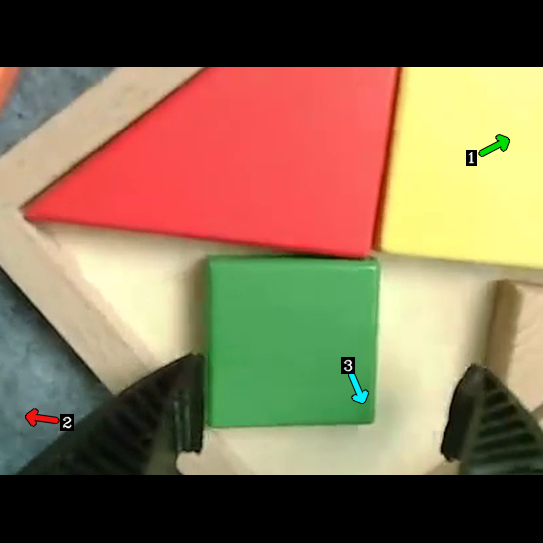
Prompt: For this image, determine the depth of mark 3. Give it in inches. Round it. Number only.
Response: 5

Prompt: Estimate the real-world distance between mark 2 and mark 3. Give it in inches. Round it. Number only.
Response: 3

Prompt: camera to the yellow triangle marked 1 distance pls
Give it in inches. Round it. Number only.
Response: 5

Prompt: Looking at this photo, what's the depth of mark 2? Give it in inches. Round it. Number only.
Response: 5

